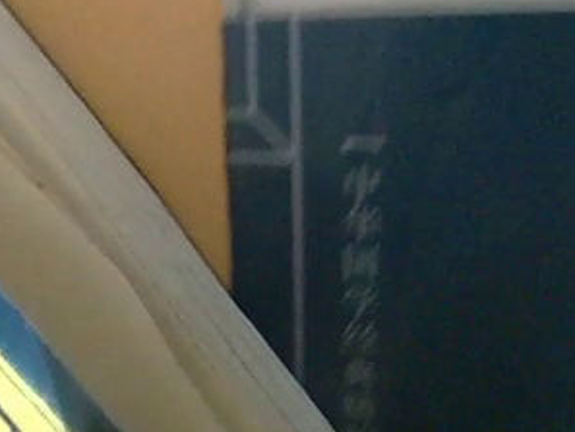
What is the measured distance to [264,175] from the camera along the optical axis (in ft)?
0.335

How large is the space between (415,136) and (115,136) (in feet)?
0.136

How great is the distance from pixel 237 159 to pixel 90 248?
0.078ft

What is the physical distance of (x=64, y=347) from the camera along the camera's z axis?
86 mm

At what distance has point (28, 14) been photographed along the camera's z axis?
0.348ft

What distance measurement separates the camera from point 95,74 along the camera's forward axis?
106mm

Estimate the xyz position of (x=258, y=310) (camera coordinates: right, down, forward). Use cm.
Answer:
(-0.4, 1.3, 10.6)

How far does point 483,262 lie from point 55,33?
6.6 centimetres

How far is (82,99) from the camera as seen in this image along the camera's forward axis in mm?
107

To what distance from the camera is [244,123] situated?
10.1 cm

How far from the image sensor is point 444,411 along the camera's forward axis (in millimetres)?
103

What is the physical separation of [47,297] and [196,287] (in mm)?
21

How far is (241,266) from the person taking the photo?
10.5 cm

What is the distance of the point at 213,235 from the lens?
0.106 metres

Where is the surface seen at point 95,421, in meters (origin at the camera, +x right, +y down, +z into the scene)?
(-0.023, 0.025, 0.089)

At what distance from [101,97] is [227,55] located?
19 millimetres

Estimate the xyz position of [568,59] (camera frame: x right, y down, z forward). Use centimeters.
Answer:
(3.2, -1.8, 9.0)
